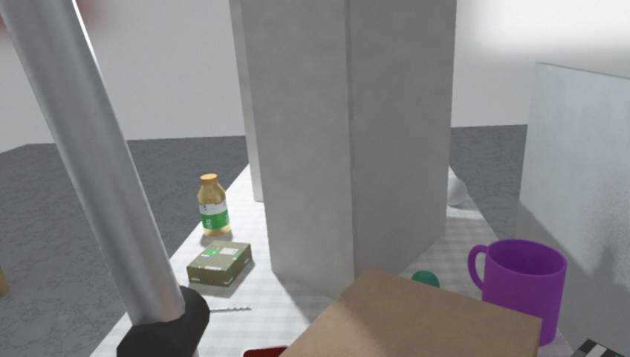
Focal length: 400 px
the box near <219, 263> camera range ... 62.5 cm.
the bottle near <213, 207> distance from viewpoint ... 75.9 cm.
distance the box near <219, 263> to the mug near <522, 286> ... 41.7 cm.
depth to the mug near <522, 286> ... 44.1 cm.
